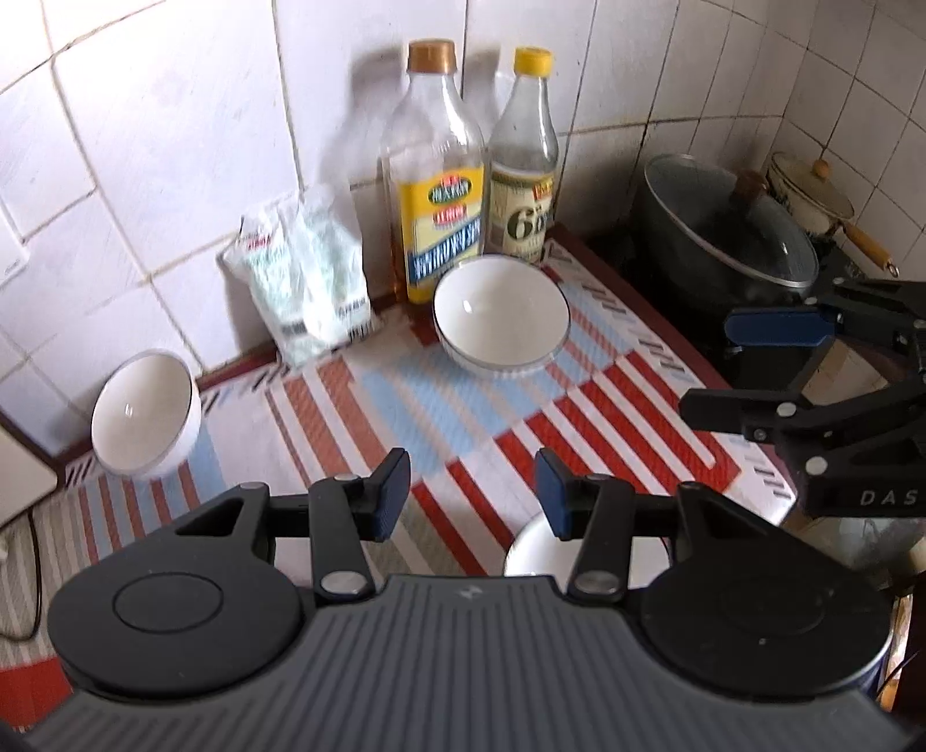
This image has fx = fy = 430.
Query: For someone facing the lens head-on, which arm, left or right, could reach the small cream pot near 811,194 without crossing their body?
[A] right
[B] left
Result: [B] left
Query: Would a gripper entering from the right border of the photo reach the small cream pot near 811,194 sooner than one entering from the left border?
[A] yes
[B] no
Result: [A] yes
